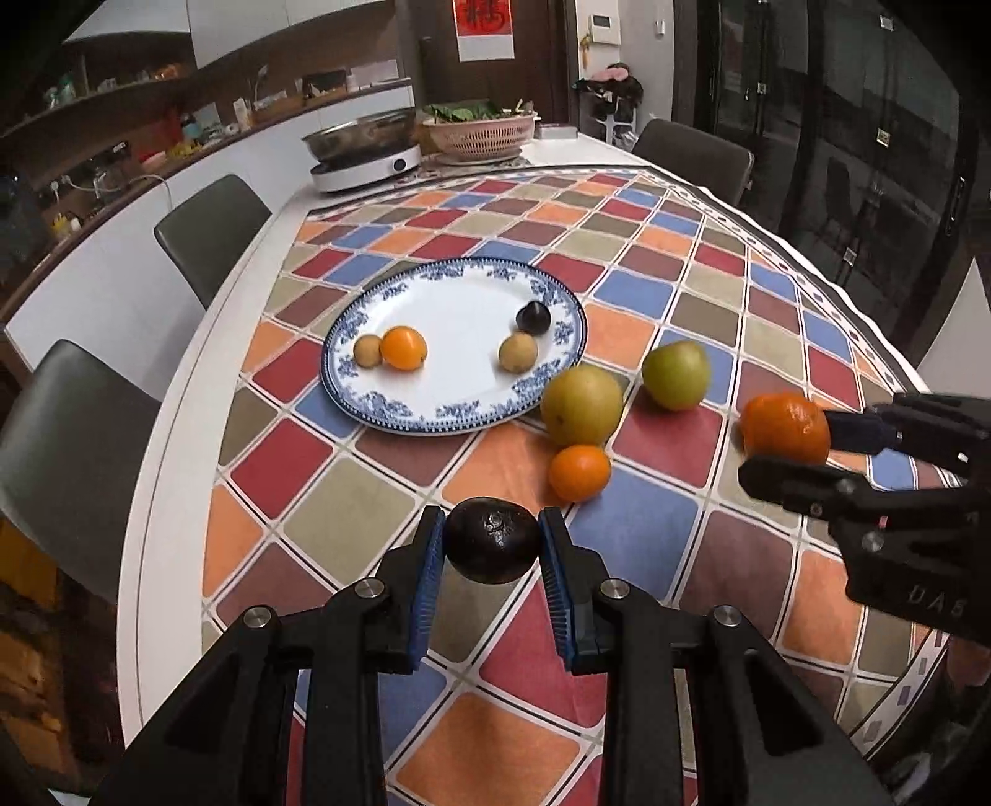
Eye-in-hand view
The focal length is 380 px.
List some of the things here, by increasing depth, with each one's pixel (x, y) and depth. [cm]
- small black fruit: [487, 540]; 10.4 cm
- small orange fruit: [791, 426]; 11.3 cm
- small orange fruit: [578, 473]; 19.6 cm
- green apple: [677, 375]; 21.8 cm
- small brown longan: [518, 353]; 26.2 cm
- small orange fruit: [402, 348]; 27.1 cm
- small brown longan: [366, 354]; 27.9 cm
- small black fruit: [534, 318]; 28.4 cm
- blue and white plate: [464, 309]; 32.9 cm
- metal pan: [370, 137]; 56.1 cm
- dark gray chair: [205, 235]; 59.2 cm
- dark gray chair: [702, 159]; 59.5 cm
- white induction cooker: [338, 175]; 59.9 cm
- pink plastic basket: [495, 138]; 60.3 cm

